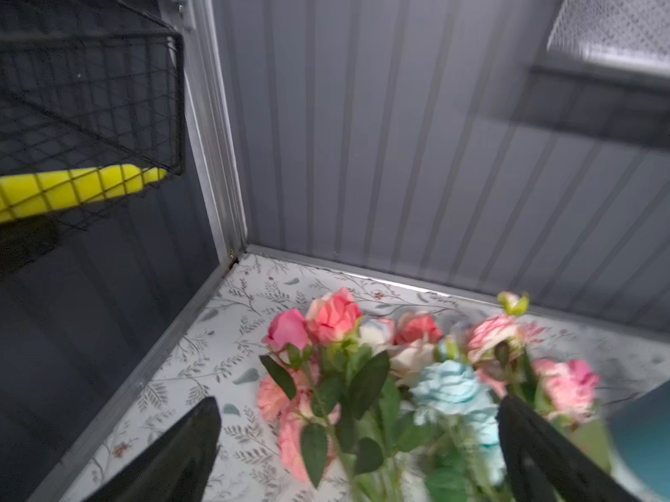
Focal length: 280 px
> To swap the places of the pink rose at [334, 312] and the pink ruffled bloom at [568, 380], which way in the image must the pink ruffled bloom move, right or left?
Left.
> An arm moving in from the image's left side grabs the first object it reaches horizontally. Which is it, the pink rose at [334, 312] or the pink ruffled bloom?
The pink rose.
